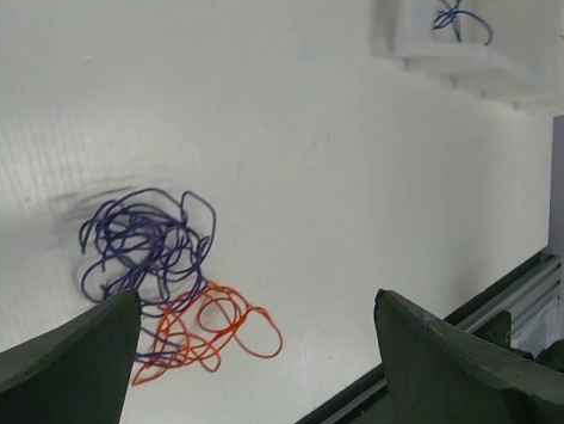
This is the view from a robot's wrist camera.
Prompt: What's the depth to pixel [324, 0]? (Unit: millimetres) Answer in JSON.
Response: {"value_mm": 373}

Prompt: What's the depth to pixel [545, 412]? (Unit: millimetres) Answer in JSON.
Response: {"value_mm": 61}

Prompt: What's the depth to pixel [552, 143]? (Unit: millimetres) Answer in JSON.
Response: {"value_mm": 761}

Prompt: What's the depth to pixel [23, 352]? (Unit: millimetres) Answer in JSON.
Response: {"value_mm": 88}

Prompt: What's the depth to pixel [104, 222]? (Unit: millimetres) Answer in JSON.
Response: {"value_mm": 267}

